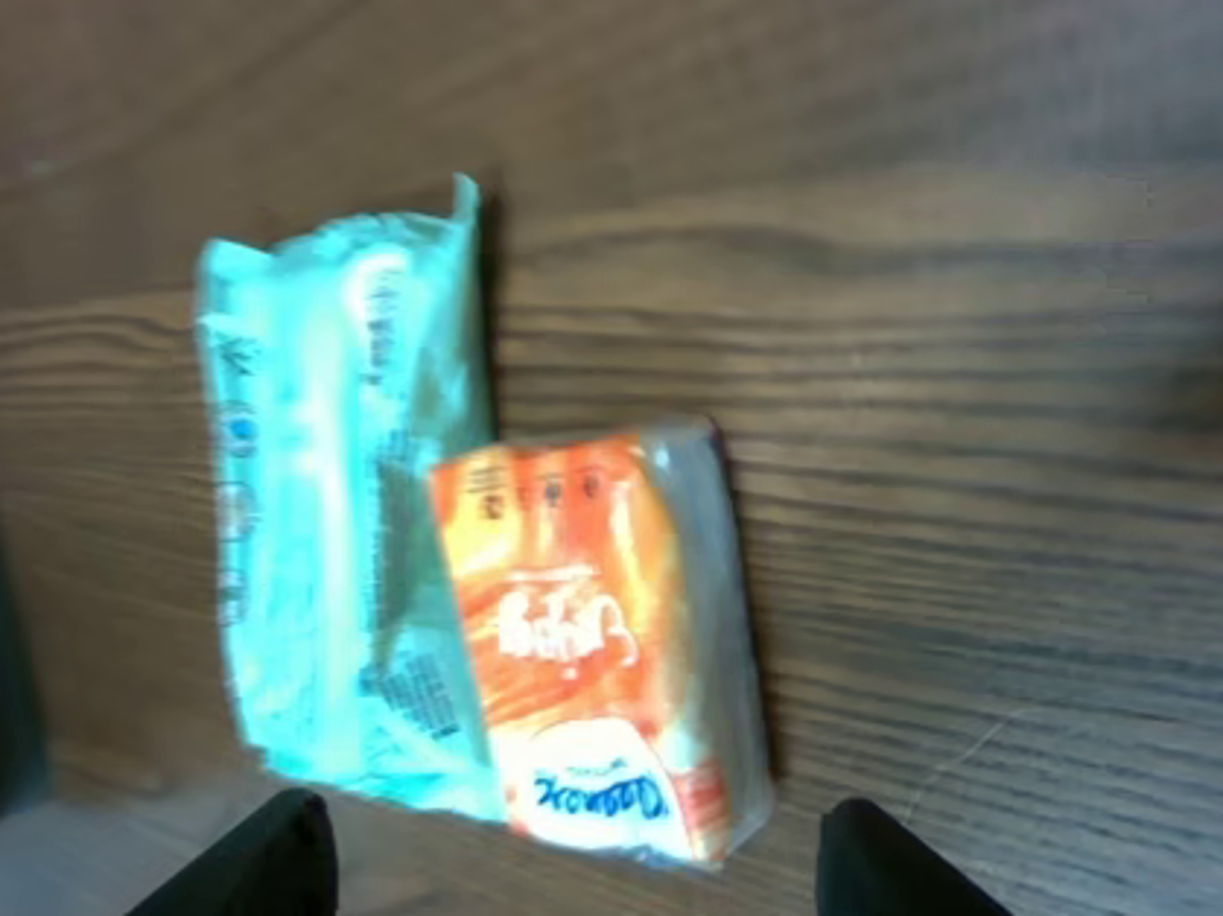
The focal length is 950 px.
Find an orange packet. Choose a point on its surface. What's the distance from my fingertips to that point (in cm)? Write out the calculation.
Where the fingertips would meet: at (582, 842), depth ≈ 9.5 cm
Orange packet: at (588, 526), depth ≈ 15.8 cm
Ahead = object depth - fingertip depth = 15.8 - 9.5 = 6.3 cm
Right of the fingertips ≈ 0.1 cm
Down from the fingertips ≈ -3.0 cm
Straight-line distance = √(ahead² + right² + down²) = √(6.3² + 0.1² + (-3.0)²) = 7.0 cm
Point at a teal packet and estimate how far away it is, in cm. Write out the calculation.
Location: (337, 313)
Edges: (336, 224), (366, 795)
Size in the image = √((366 - 336)² + (795 - 224)²) = 572 px
Actual size ≈ 12.1 cm
Depth = focal length × actual size / size in the image = 950 × 12.1 / 572 = 20.1 cm
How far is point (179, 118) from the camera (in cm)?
24.7
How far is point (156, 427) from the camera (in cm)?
28.3
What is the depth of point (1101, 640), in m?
0.14
